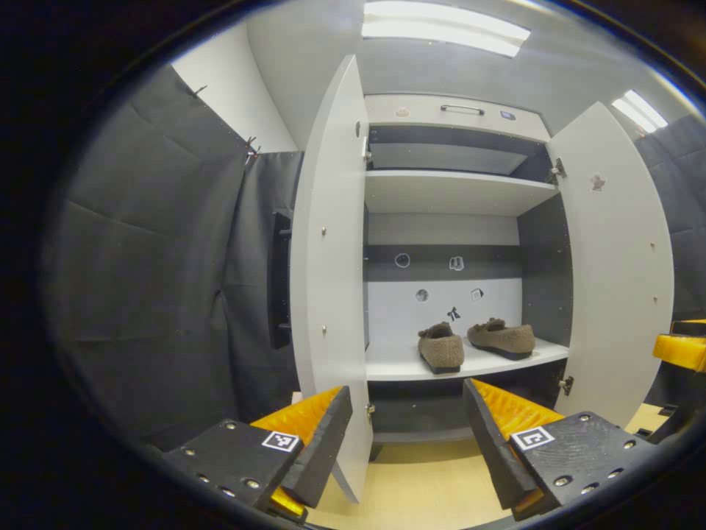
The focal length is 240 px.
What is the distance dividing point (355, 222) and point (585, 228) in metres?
0.485

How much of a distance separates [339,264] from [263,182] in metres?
1.064

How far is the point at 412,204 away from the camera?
2.163 ft

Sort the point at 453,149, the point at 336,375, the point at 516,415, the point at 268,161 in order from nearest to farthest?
the point at 516,415 < the point at 336,375 < the point at 453,149 < the point at 268,161

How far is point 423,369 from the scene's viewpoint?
44.1 centimetres

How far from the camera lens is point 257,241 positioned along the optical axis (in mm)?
1034

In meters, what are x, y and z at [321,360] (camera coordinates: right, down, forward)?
(-0.031, 0.096, 0.195)

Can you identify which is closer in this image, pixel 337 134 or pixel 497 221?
pixel 337 134

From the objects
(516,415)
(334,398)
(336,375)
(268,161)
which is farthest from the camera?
(268,161)

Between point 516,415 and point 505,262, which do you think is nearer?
point 516,415

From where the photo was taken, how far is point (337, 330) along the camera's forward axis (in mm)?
254

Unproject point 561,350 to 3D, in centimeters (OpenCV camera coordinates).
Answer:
(47.2, 23.4, 35.0)

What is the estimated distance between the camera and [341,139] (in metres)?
0.260

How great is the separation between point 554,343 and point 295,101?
3031 mm

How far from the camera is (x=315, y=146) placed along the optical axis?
19.2 cm

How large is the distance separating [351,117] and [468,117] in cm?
38.3

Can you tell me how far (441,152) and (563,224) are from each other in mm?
426

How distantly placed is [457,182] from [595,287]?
0.422 meters

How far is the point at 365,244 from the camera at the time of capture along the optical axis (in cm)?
71.2

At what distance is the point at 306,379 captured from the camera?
0.173 m

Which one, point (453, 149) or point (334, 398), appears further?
point (453, 149)

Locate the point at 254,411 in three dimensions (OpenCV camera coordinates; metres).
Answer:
(-0.536, 0.797, 0.881)

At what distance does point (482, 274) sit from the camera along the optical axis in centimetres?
67.2
